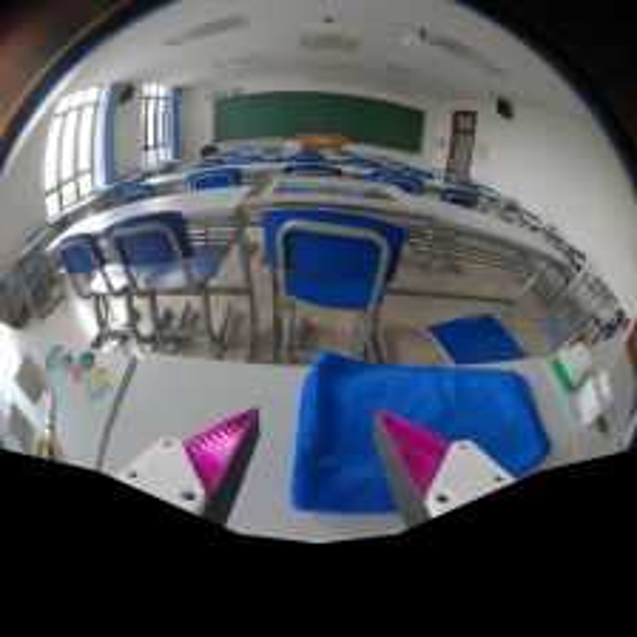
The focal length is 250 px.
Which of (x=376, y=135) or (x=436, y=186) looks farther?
(x=376, y=135)

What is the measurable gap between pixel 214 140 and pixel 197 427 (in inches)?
283.71

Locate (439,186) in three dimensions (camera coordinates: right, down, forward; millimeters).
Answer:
(965, -1052, 1619)

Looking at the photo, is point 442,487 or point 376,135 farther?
point 376,135

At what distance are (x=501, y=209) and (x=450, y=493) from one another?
4911 mm

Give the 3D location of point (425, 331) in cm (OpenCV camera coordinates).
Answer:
(68.6, 8.8, 150.9)

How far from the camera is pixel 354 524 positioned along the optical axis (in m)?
0.144

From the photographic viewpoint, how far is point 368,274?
0.699 meters

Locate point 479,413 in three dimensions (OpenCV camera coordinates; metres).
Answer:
(0.173, 0.104, 0.212)

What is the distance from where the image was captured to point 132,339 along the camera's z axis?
4.144 feet

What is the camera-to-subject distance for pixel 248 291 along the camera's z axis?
49.17 inches

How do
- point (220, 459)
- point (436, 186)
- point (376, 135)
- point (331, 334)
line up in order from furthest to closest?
point (376, 135)
point (436, 186)
point (331, 334)
point (220, 459)

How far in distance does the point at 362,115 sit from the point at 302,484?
718.2cm

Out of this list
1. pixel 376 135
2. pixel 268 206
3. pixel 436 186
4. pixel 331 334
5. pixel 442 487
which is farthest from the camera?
pixel 376 135

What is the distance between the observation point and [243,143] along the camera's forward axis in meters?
5.081

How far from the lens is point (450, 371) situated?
0.839 ft

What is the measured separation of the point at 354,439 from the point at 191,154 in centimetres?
748.6

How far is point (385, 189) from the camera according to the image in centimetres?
97.5

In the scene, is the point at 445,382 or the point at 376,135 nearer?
the point at 445,382

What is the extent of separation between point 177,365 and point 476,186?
490.8 cm

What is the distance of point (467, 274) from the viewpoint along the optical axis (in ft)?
7.251

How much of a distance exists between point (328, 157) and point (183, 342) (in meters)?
2.311

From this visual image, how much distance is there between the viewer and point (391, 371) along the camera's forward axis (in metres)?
0.250
